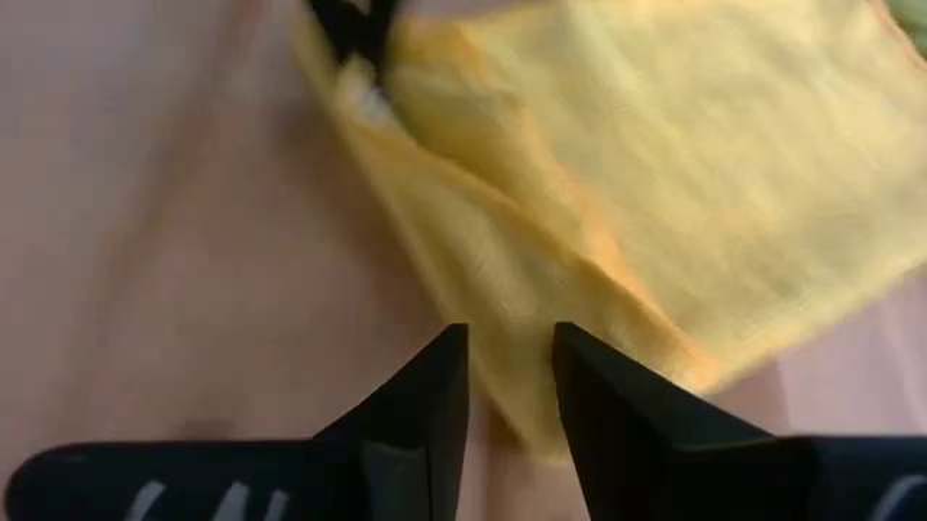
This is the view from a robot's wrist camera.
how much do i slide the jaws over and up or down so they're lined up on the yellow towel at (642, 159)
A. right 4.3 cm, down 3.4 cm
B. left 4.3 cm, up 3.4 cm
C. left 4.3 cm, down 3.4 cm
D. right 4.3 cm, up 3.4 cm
D. right 4.3 cm, up 3.4 cm
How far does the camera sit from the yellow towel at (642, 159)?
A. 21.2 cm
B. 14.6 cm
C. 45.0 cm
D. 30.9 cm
B. 14.6 cm
